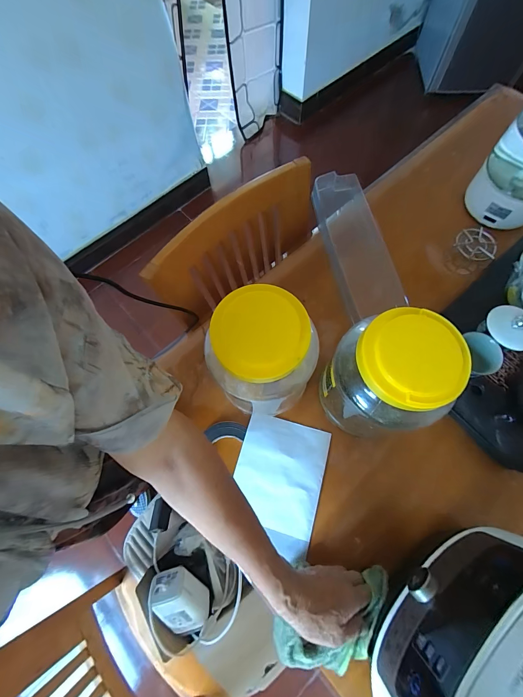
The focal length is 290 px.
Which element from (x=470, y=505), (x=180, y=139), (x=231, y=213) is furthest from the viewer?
(x=180, y=139)

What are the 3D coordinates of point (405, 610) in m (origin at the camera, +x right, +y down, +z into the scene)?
(0.162, 0.296, 0.330)

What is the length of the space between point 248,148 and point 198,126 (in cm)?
36.8

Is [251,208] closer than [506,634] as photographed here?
No

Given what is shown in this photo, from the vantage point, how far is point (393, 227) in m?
0.70

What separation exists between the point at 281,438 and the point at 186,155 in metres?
1.60

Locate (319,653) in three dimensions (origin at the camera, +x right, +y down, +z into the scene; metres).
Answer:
(0.070, 0.366, 0.351)

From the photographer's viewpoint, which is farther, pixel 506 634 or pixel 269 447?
pixel 269 447

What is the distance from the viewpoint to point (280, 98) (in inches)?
73.71

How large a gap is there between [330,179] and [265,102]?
5.340 ft

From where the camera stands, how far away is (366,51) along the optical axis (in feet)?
6.56

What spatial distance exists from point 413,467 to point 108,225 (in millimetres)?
1590

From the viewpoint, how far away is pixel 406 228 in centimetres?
70.5

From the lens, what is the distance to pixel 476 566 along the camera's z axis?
30.6 centimetres

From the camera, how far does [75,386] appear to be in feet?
0.62

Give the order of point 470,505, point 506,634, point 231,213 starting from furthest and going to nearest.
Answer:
1. point 231,213
2. point 470,505
3. point 506,634

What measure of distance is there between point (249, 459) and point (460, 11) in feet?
8.66

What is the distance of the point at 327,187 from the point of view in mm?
688

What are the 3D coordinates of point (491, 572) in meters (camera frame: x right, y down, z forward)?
(0.228, 0.221, 0.289)

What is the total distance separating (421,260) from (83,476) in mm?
758

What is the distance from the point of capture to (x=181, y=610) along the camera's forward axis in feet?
1.82

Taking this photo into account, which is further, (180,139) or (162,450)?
(180,139)

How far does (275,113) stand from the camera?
193.7 centimetres
